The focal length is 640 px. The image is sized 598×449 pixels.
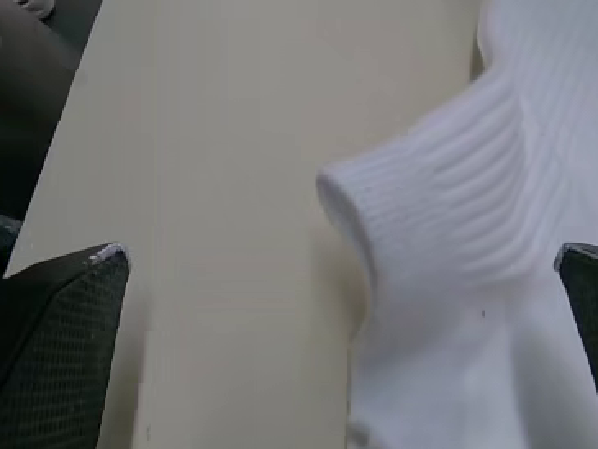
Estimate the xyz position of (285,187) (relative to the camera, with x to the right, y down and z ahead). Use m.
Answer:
(-0.003, -0.008, 0.131)

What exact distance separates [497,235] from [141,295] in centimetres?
6.6

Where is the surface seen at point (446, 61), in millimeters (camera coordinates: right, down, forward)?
(36, -40, 155)

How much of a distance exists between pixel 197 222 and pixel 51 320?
54 millimetres

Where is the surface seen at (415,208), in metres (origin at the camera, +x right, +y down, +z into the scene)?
(0.021, -0.003, 0.114)

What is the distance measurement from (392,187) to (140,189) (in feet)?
0.167

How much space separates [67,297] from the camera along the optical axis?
0.079m

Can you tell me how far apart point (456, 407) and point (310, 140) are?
0.201 ft

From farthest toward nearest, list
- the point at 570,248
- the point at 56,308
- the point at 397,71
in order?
the point at 397,71
the point at 570,248
the point at 56,308

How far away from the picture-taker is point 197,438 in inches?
4.23

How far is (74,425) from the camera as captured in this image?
0.080m

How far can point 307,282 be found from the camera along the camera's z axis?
0.121 meters

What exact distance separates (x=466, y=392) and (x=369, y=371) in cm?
1.7

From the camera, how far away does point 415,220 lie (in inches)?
4.46

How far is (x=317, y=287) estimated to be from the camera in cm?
12.1

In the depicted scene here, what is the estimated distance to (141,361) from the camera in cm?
11.2

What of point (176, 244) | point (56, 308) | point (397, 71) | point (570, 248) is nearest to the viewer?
point (56, 308)

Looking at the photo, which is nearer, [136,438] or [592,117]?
[136,438]

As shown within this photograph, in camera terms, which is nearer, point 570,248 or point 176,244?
point 570,248

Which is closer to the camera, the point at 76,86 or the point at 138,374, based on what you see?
the point at 138,374

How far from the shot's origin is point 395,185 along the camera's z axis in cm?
11.5

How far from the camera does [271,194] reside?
130 millimetres

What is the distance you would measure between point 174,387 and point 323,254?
3.7cm
